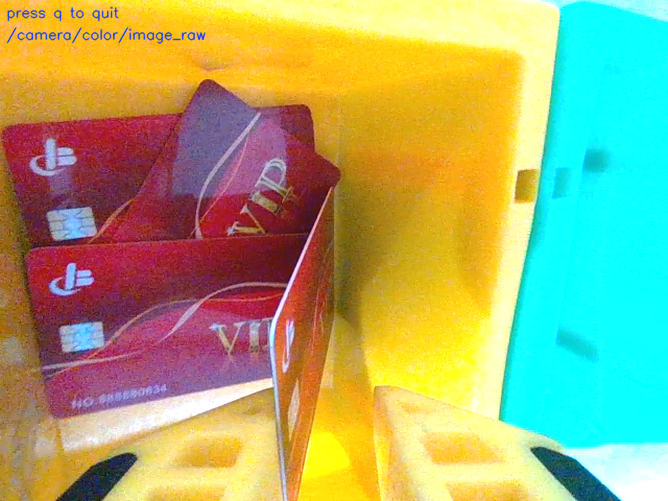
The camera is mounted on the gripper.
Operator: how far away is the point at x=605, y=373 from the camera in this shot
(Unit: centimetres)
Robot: 19.0 centimetres
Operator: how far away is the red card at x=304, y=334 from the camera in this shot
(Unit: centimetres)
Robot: 9.7 centimetres
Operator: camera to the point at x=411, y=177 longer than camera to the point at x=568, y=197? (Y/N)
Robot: Y
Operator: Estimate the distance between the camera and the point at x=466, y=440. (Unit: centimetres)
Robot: 7.0 centimetres
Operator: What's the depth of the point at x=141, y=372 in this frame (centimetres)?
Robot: 13.0 centimetres
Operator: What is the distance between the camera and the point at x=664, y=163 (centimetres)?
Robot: 16.0 centimetres
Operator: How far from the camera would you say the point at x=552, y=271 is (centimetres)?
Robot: 9.4 centimetres
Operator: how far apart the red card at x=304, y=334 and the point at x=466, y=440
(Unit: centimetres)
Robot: 4.2 centimetres
